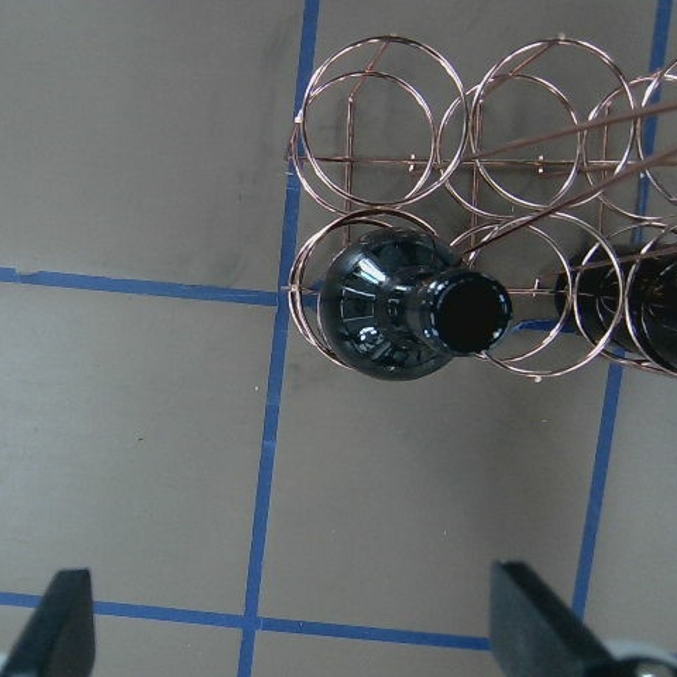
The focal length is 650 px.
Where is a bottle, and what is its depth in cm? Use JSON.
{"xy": [402, 309], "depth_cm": 25.4}
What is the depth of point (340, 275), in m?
0.30
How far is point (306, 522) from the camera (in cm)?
47.3
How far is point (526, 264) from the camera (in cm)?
45.3
